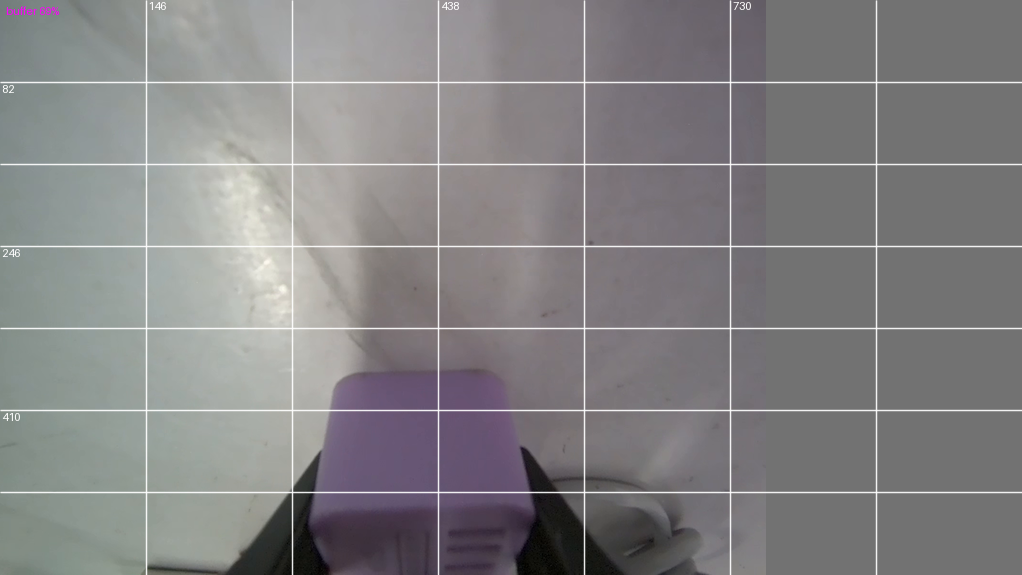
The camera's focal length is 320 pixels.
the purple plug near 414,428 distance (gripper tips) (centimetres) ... 3
